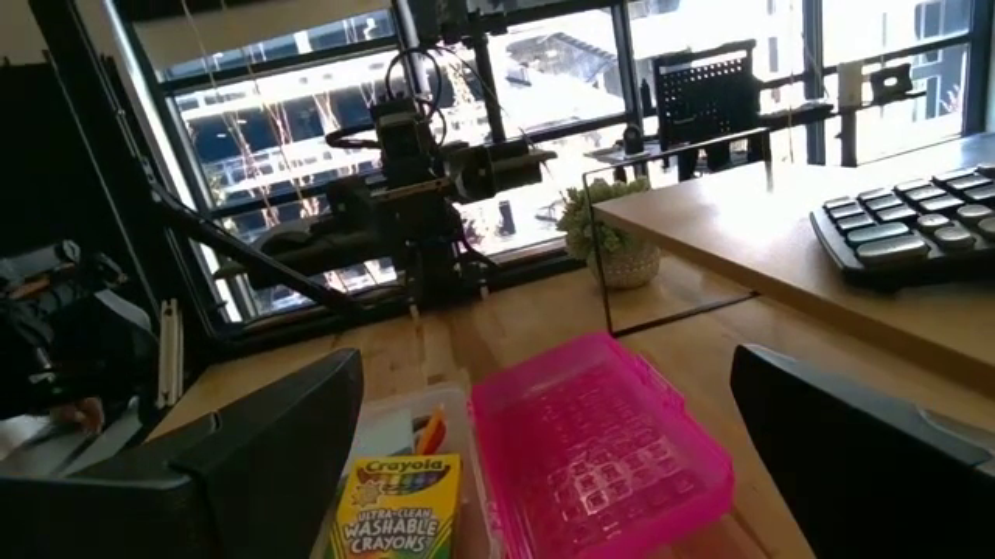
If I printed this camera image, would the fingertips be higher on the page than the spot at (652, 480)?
yes
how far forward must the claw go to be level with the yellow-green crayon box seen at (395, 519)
13.0 cm
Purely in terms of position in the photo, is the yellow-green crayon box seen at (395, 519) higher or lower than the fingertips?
lower
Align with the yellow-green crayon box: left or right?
left
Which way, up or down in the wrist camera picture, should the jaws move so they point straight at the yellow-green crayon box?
down
